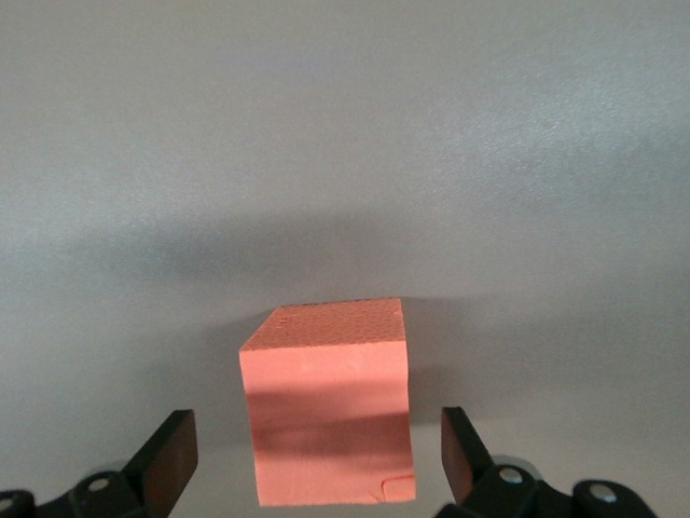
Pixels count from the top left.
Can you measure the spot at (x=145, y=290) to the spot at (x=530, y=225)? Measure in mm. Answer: Roughly 186mm.
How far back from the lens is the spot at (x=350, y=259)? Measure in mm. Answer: Roughly 195mm.
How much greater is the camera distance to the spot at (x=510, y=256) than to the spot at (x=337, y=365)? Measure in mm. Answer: Roughly 50mm.
